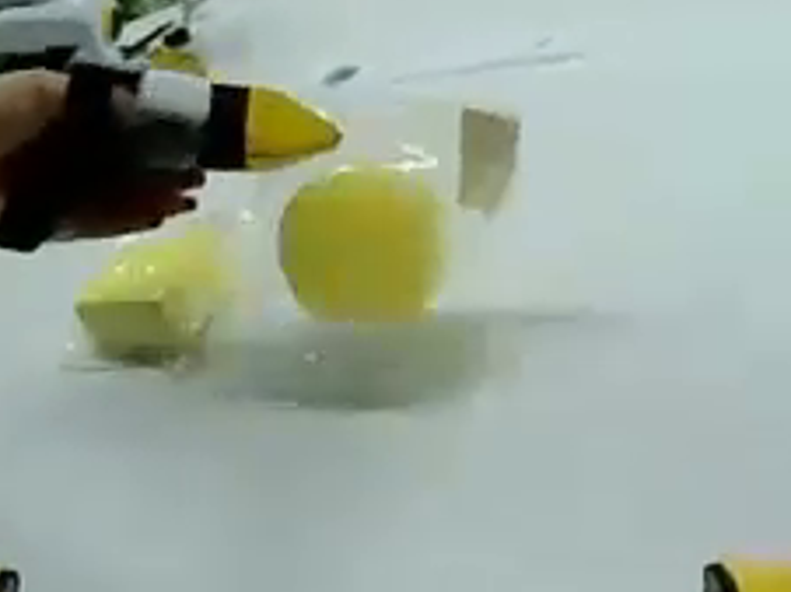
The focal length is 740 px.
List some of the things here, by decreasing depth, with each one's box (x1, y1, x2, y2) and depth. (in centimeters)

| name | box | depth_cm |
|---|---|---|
| yellow block | [77, 224, 234, 364] | 42.8 |
| yellow ball | [280, 165, 448, 322] | 34.6 |

